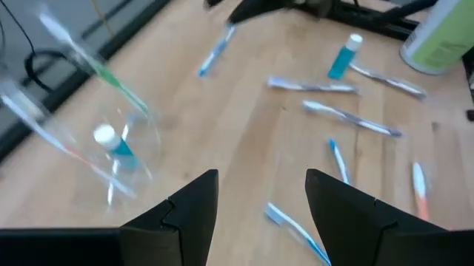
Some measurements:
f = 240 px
### In the camera image, the white cap at 107,139 is present on which side of the small blue bottle at 348,51: right or left?
(1) left (2) right
1

### If this photo were placed immediately to the left of another photo, would the white cap at 107,139 be closer to the join than to this photo's outer edge?
(1) yes (2) no
2

### Tapping the small blue bottle at 348,51 on its right edge sends it which way, toward the centre or away from the centre of the image?
(1) away from the centre (2) toward the centre
2

### If the small blue bottle at 348,51 were moved to exactly where the white cap at 107,139 is, would it look smaller in the photo?
(1) yes (2) no
2

